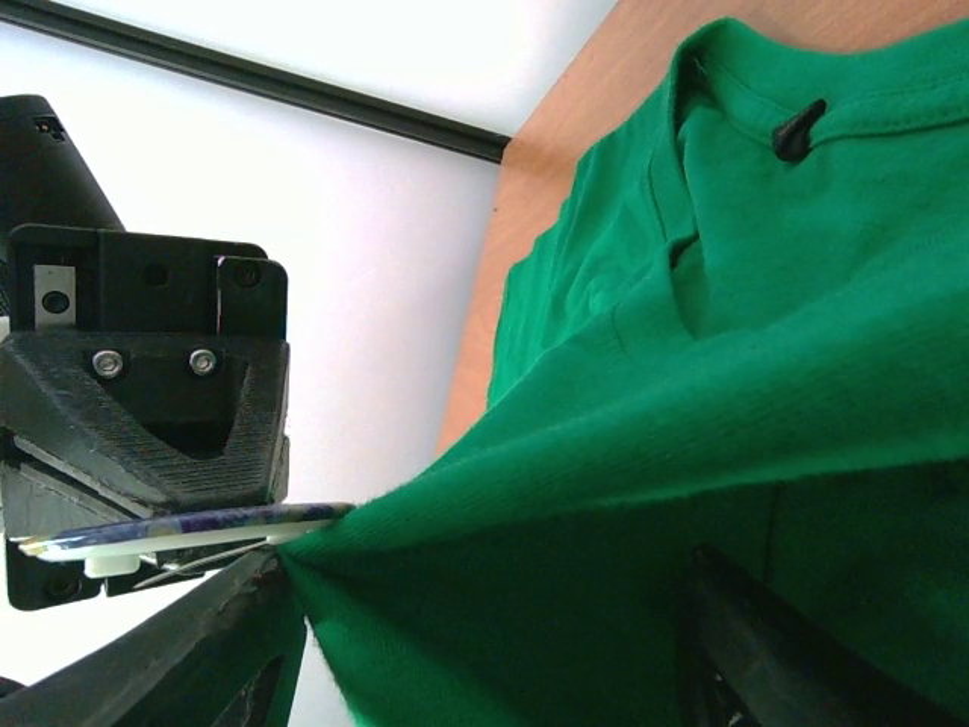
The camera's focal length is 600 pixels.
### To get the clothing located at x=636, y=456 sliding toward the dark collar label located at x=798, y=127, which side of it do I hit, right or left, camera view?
left

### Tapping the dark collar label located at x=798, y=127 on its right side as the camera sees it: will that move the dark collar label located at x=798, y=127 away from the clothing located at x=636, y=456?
no

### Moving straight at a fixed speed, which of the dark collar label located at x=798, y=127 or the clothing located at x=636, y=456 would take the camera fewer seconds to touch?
the clothing

